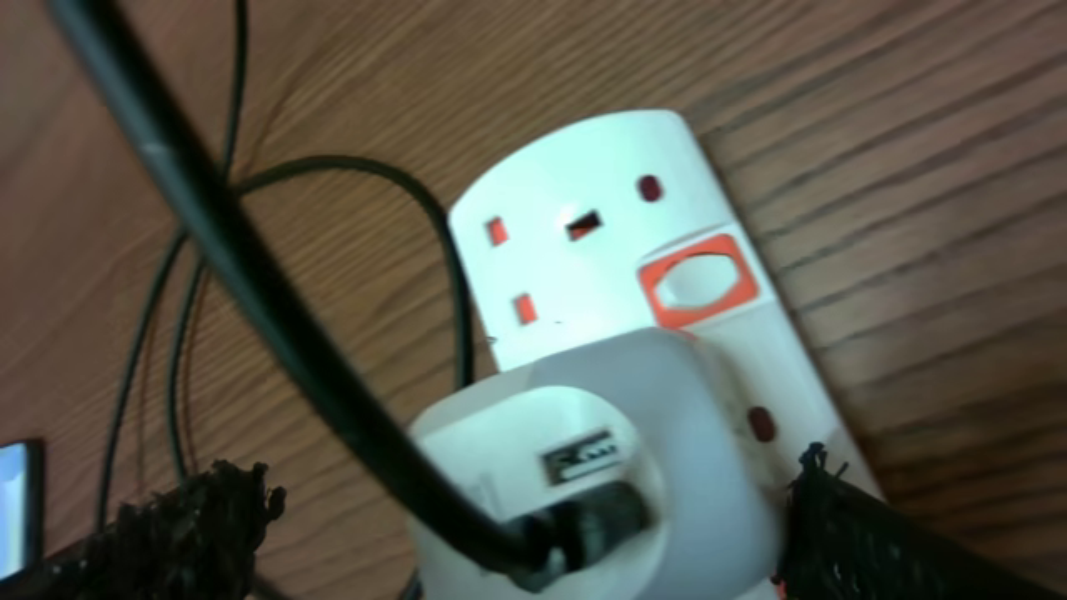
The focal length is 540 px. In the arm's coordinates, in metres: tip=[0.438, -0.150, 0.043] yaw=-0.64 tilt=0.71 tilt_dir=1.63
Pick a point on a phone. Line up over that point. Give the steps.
Phone: pixel (27, 540)
Going straight down, the gripper lands at: (527, 496)
Gap right in the image ~ -0.357 m
Gap up in the image ~ -0.086 m
Image right, in the arm's axes = (cos(yaw), sin(yaw)) = (cos(-0.64), sin(-0.64)) = (0.802, -0.597)
Image up, in the arm's axes = (-sin(yaw), cos(yaw)) = (0.597, 0.802)
Move = gap right * image right + gap up * image up = -0.357 * (0.802, -0.597) + (-0.086) * (0.597, 0.802) = (-0.338, 0.144) m
Goal = tip + move = (0.438, -0.150) + (-0.338, 0.144) = (0.100, -0.006) m
Length of the move = sqrt((-0.338)**2 + 0.144**2) = 0.367 m
Lined up to begin with (within 0.02 m)? 0.367 >= 0.02, so no
